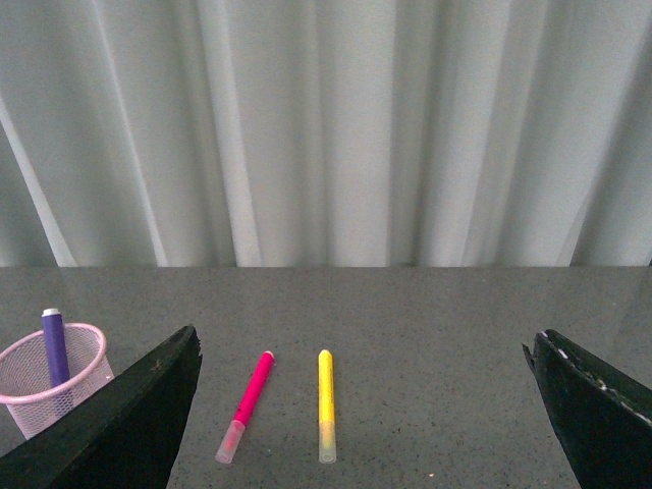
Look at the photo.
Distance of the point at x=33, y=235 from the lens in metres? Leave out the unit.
0.663
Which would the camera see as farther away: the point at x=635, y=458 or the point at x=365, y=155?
point at x=365, y=155
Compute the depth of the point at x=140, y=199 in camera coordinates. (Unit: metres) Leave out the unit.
0.604
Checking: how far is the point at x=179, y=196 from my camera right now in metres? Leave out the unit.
0.612
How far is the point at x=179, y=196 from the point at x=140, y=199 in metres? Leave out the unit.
0.058
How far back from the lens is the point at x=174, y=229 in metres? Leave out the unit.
0.631
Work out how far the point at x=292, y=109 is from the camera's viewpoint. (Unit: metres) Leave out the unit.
0.552
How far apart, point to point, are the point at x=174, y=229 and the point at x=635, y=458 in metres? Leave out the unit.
0.636
